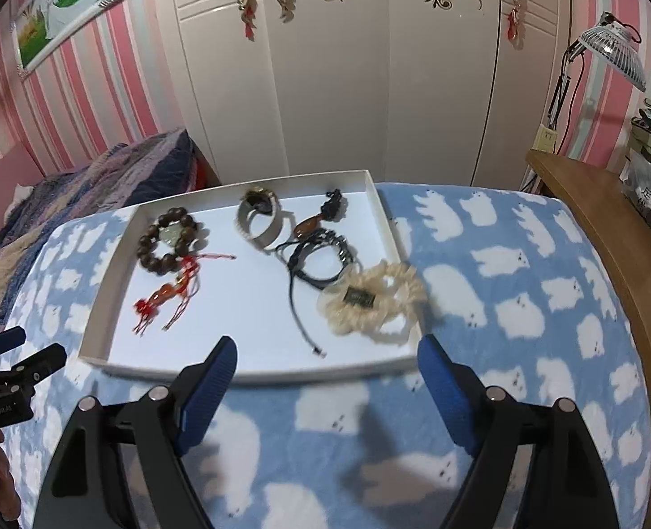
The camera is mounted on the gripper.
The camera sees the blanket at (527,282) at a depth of 24.6 centimetres.
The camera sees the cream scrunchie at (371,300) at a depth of 22.8 centimetres.
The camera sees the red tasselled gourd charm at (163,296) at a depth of 26.1 centimetres.
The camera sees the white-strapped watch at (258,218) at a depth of 33.1 centimetres.
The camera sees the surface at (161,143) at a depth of 112.5 centimetres.
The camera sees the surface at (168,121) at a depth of 139.9 centimetres.
